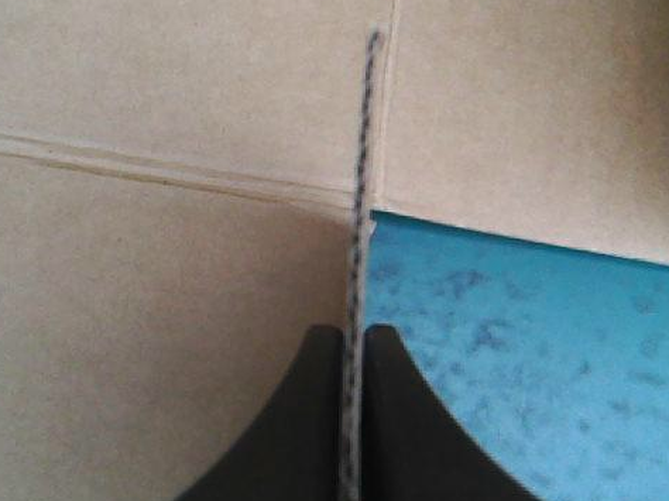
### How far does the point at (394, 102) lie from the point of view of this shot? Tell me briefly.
The point at (394, 102) lies at roughly 18.4 cm from the camera.

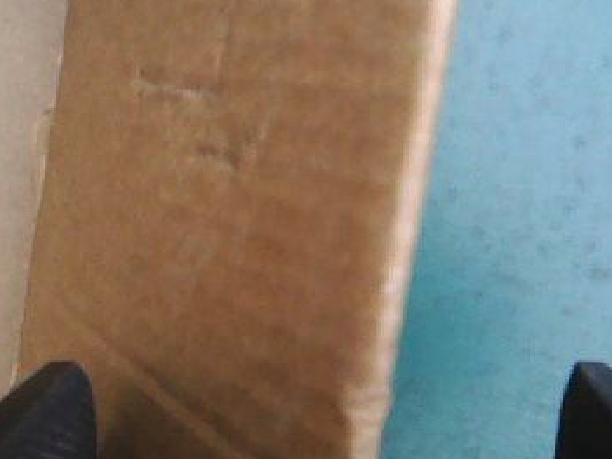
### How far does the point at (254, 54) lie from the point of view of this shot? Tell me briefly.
The point at (254, 54) lies at roughly 10.5 cm from the camera.

